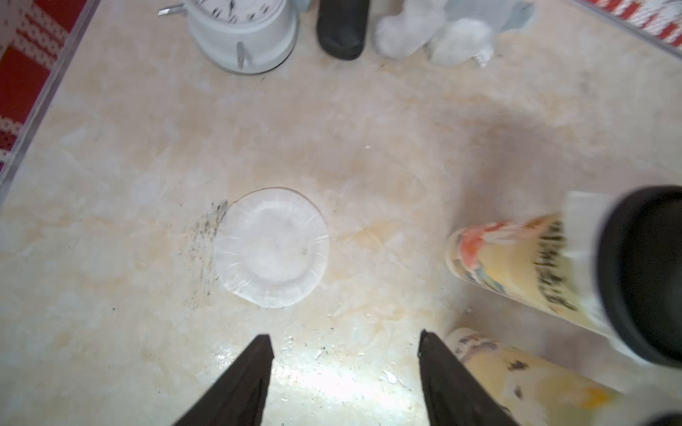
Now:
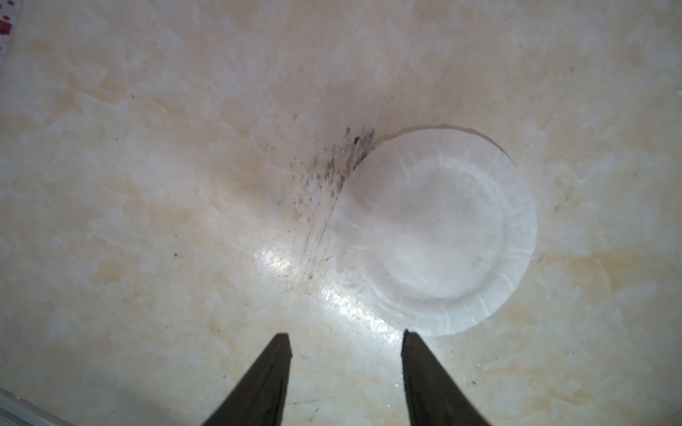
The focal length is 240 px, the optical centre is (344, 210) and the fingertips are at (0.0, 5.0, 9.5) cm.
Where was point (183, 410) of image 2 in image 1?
out of view
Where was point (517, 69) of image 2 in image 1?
[289, 155]
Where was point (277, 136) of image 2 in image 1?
[172, 217]
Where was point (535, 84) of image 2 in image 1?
[300, 159]
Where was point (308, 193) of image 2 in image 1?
[197, 243]
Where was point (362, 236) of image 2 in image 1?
[234, 257]
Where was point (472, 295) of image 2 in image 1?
[307, 271]
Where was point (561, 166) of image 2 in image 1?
[328, 191]
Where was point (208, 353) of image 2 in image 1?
[143, 377]
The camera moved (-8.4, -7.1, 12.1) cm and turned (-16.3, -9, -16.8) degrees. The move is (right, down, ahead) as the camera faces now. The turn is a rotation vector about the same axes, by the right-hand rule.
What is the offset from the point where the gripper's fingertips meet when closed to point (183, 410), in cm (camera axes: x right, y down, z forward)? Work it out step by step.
Same point in image 1: out of view, so can't triangulate
Estimated depth ≈ 17.4 cm
Right of the camera ≈ -11.7 cm
Down from the camera ≈ 13.6 cm
From the fingertips = (right, down, depth) - fingertips = (-11.7, 13.6, 17.4) - (0.0, 5.0, 9.5) = (-11.7, 8.6, 7.9) cm
Would closing now pinch that exact spot? no
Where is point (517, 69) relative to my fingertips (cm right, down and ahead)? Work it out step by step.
Same point in image 1: (289, 155)
Lens distortion: small
Without the rotation = (289, 155) rotated by (16.3, 9, 16.8) degrees = (354, 69)
Parallax in x = 354 - 517 = -163 px
Pixels from centre = 354 - 344 = 10 px
Depth = (focal length · move right - pixels from centre · move ahead) / parallax = (240 · (-8.4) - 10 · 12.1) / (-163) = (-2016 - 121) / (-163) = -2137 / (-163) = 13.1 cm
Right of the camera ≈ 9.5 cm
Down from the camera ≈ -7.3 cm
From the fingertips = (right, down, depth) - fingertips = (9.5, -7.3, 13.1) - (0.0, 5.0, 9.5) = (9.5, -12.3, 3.6) cm
Would closing now pinch that exact spot? no
